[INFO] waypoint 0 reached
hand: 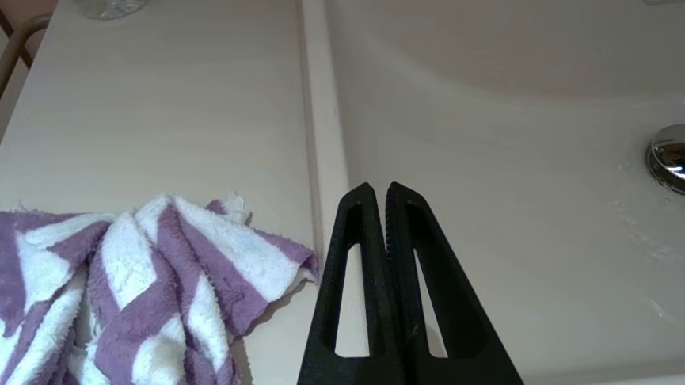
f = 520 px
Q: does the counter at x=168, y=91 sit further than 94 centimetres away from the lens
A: no
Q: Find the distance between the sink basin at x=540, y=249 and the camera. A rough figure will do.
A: 36 centimetres
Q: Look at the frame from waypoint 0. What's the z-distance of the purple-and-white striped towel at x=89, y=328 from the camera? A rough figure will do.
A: 24 centimetres
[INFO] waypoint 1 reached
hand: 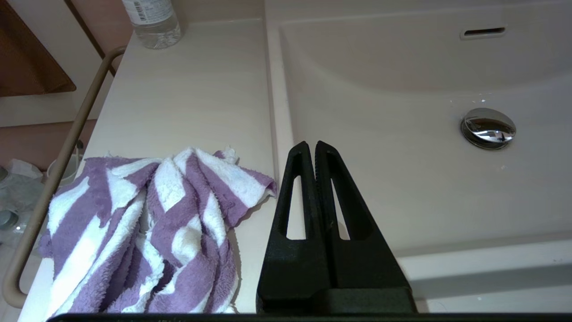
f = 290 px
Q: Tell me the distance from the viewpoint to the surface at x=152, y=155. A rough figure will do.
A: 32 centimetres
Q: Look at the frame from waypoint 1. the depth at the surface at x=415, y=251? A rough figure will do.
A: 30 centimetres
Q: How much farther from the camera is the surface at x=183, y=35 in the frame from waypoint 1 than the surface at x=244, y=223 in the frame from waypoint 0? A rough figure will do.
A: 16 centimetres
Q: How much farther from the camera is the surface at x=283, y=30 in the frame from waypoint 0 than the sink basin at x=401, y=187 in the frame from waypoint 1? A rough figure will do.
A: 9 centimetres
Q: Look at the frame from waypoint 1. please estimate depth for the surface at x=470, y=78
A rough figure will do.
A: 44 centimetres
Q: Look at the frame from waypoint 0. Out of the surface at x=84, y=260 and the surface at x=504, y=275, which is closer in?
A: the surface at x=84, y=260
